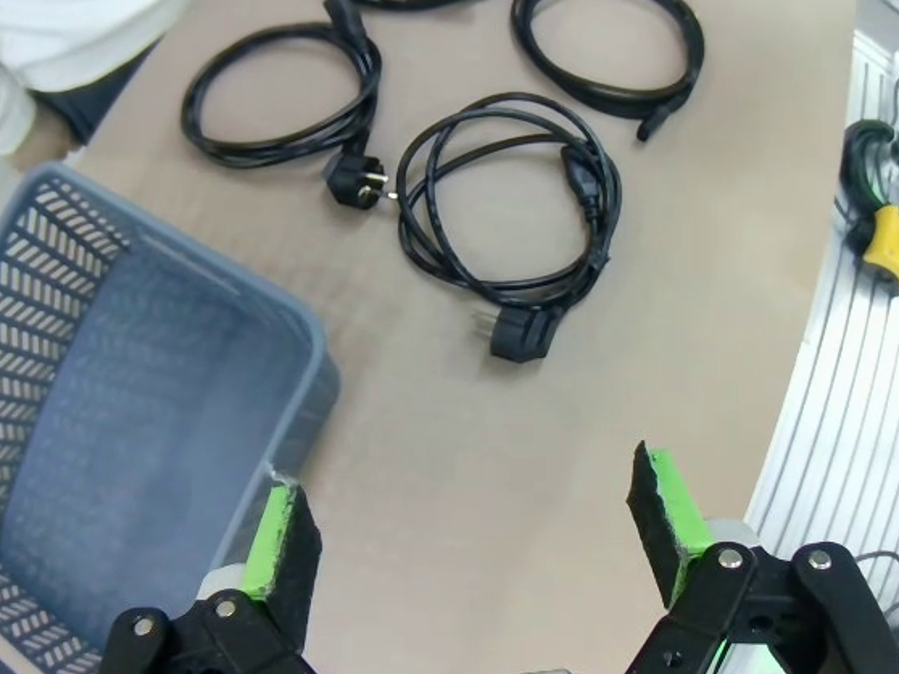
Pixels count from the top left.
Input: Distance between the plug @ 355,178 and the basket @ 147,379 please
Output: Approximately 0.204 meters.
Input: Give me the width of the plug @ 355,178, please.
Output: Approximately 0.037 meters.
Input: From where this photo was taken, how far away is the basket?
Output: Approximately 0.366 meters.
